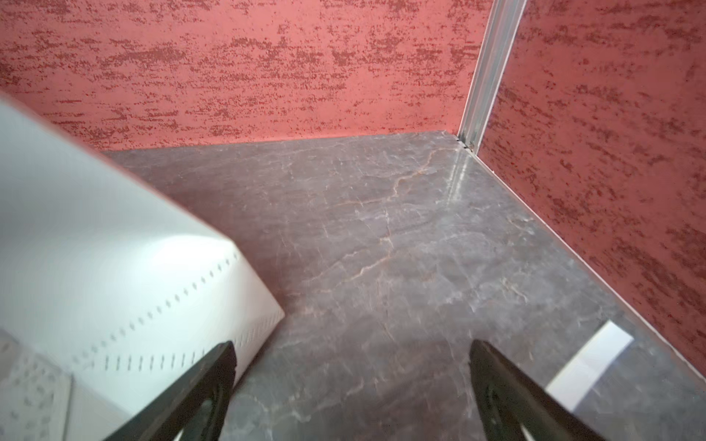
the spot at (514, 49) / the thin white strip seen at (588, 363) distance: 40.8 cm
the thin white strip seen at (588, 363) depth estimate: 17.4 cm
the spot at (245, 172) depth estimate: 36.0 cm
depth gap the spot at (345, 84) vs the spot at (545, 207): 7.3 cm
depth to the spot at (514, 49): 38.4 cm
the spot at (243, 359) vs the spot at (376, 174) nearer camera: The spot at (243, 359)
